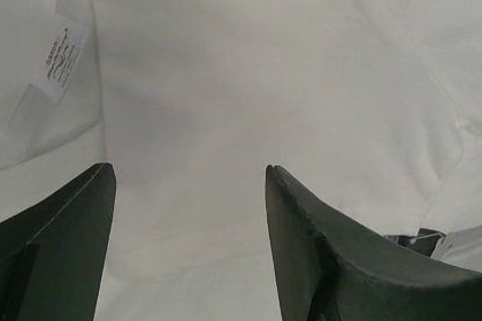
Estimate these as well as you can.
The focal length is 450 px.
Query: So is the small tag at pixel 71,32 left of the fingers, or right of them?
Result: left
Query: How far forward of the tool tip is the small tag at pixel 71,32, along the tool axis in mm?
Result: 64
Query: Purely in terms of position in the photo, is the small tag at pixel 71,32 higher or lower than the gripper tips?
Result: higher
